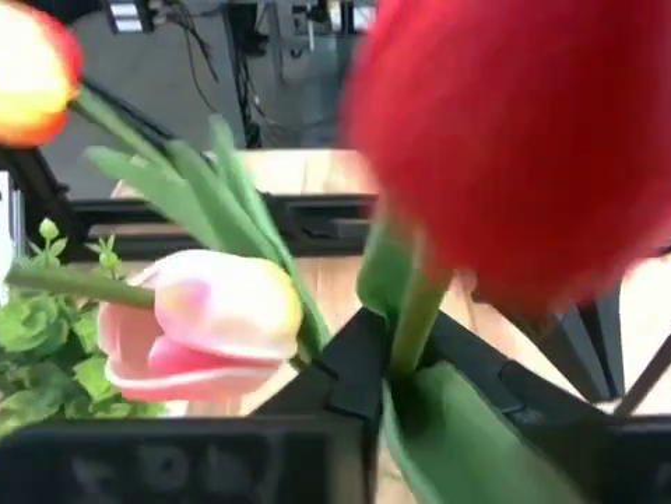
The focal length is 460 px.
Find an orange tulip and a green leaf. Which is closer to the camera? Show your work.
Orange tulip: pixel (2, 53), depth ~ 10.9 cm
Green leaf: pixel (90, 368), depth ~ 20.3 cm
Compare the depths: 10.9 < 20.3
Closer: orange tulip
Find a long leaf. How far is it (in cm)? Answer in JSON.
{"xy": [469, 461], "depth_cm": 6.9}
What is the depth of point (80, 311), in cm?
20.5
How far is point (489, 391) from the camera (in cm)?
6.5
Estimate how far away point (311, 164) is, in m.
0.537
